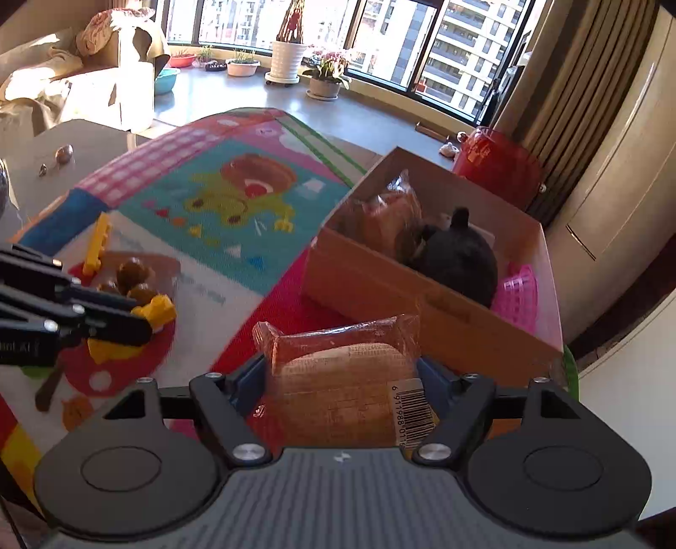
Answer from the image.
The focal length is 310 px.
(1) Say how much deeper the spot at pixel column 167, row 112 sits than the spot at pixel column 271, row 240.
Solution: 1.393 metres.
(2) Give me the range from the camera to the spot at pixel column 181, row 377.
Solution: 0.183 metres.
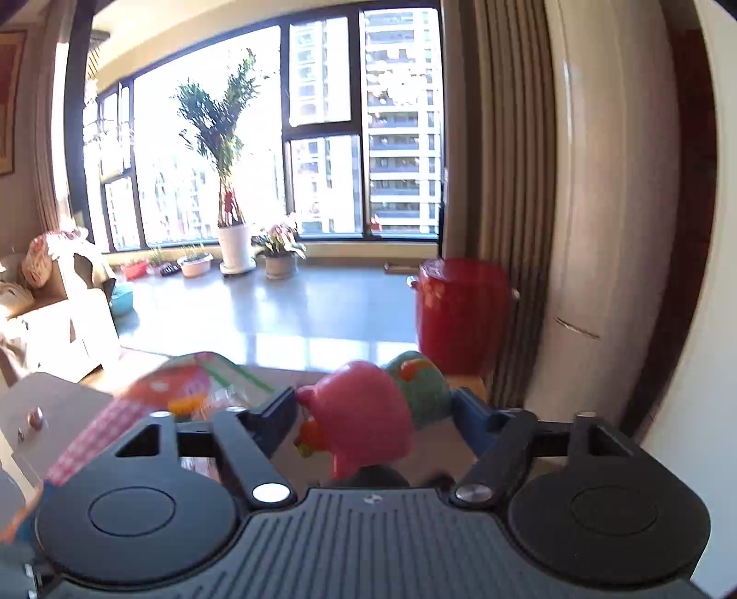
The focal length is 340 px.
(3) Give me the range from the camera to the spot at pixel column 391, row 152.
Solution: 2.668 metres.
